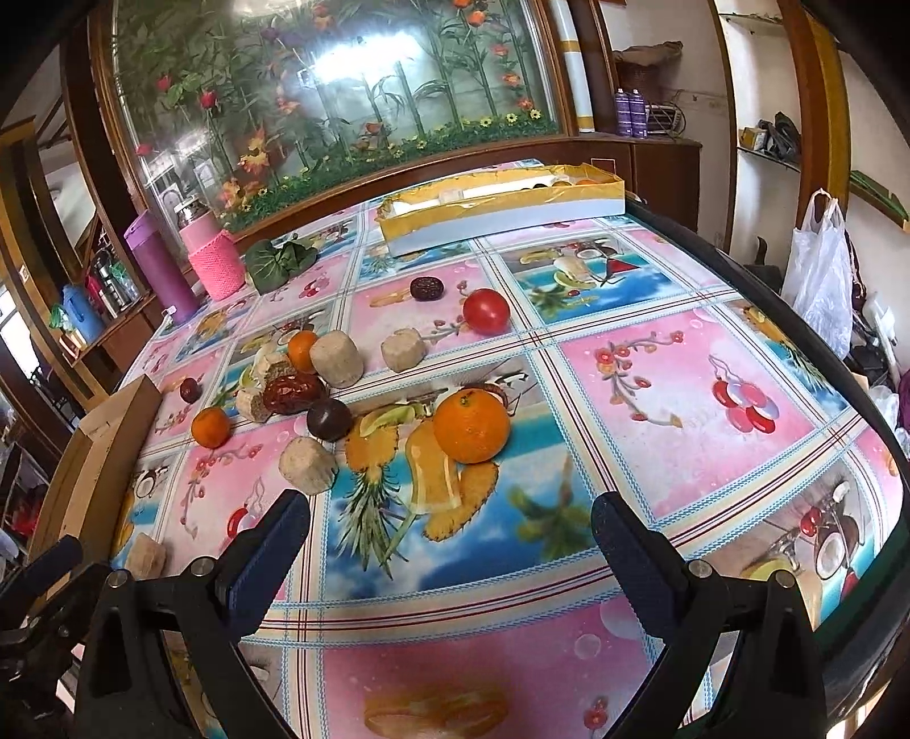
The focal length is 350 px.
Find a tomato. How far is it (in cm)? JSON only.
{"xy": [485, 310], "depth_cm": 22.0}
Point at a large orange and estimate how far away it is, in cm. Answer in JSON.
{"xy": [471, 427], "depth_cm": 15.2}
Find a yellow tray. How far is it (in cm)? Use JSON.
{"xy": [501, 214], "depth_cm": 33.7}
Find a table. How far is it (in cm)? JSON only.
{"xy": [740, 285], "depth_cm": 20.6}
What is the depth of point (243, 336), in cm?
33.6
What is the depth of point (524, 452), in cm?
16.3
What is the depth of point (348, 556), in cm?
14.3
